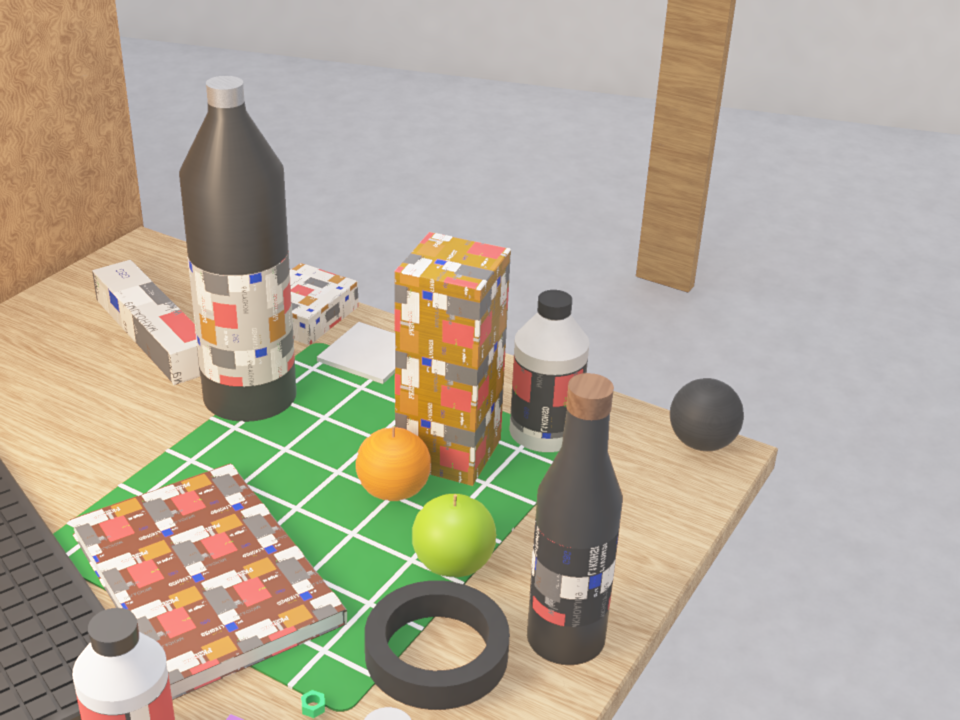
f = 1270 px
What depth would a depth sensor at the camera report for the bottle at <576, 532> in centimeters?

86.9 centimetres

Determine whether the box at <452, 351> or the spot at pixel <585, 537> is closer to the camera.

the spot at pixel <585, 537>

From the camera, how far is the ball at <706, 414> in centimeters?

112.1 centimetres

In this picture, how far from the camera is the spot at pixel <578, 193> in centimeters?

354.4 centimetres

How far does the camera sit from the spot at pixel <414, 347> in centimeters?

104.9 centimetres

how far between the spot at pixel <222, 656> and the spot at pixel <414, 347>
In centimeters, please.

29.3 centimetres

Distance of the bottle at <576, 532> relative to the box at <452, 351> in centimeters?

22.7 centimetres

